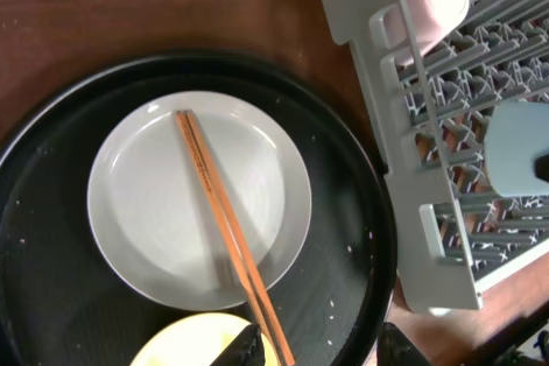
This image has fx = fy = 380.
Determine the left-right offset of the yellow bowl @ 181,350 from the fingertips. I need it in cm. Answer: Left: 11.6 centimetres
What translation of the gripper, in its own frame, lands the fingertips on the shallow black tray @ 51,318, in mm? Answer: Left: 206 millimetres; down: 127 millimetres; forward: 147 millimetres
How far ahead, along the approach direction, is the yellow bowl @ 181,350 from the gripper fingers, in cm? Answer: 15.4 centimetres
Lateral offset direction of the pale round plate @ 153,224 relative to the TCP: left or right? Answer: Left
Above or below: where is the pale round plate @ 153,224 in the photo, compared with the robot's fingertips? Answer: Above
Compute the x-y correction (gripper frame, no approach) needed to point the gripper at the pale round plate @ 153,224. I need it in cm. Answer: Left: 14.4 centimetres; down: 7.9 centimetres
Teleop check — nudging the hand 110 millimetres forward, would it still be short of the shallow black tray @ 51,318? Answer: Yes
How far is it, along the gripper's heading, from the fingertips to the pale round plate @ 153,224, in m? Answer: 0.209 metres
